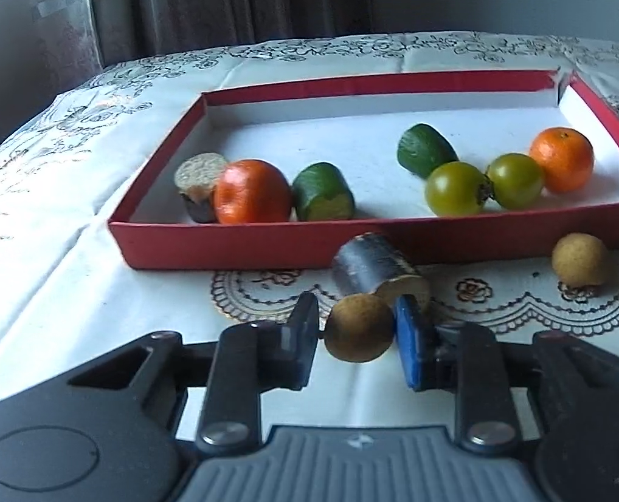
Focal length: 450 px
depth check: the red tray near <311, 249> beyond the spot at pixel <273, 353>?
Yep.
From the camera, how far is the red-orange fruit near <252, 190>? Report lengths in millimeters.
Looks like 231 mm.
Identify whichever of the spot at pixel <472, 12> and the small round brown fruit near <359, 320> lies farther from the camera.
The spot at pixel <472, 12> lies farther out.
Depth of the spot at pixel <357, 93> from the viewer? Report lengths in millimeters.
353 mm or so.
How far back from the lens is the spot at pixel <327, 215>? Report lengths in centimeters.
It's about 23.3 cm away.
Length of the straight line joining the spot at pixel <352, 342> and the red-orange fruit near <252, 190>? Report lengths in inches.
Just about 4.7 in.
